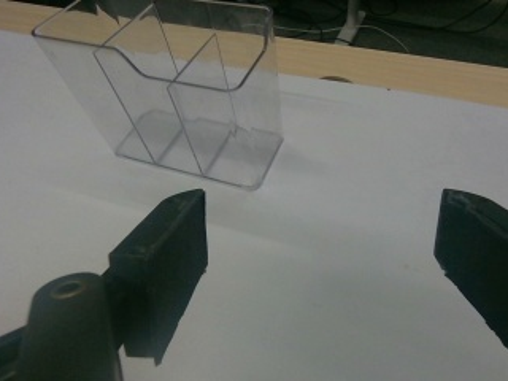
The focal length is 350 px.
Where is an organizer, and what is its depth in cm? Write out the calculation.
Position in the image: (165, 64)
Edges: (75, 94), (278, 94)
Span in pixels = 278 - 75 = 203 px
Physical span ≈ 13.2 cm
Distance from the camera = focal length · physical span / span in pixels = 350 · 13.2 / 203 = 22.8 cm
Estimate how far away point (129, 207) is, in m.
0.243
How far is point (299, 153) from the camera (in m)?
0.267
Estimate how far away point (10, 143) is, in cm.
28.8
